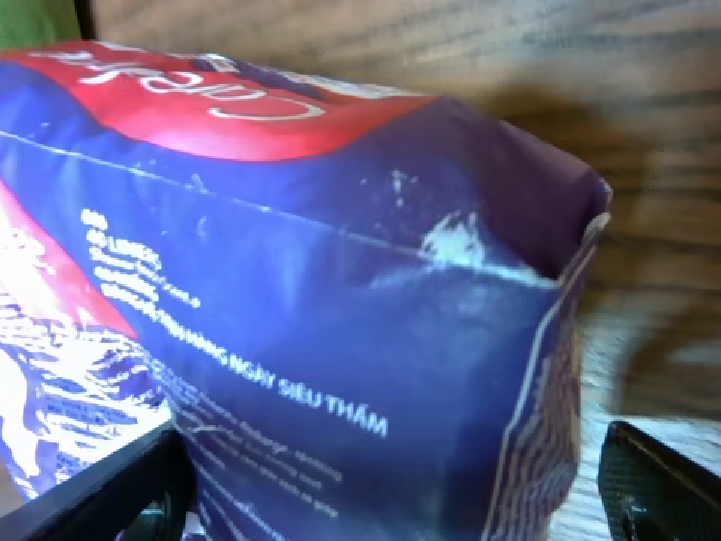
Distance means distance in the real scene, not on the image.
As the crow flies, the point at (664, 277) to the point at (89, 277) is 96 mm.
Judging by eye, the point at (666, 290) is 87 mm from the camera.
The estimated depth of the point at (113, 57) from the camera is 84 mm.
